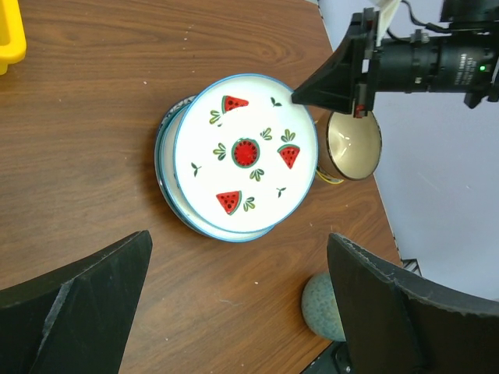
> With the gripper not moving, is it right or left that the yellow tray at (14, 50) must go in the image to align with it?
right
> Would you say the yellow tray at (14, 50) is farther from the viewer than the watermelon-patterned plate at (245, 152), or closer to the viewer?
closer
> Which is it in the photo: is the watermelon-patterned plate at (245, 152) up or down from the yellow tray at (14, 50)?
down
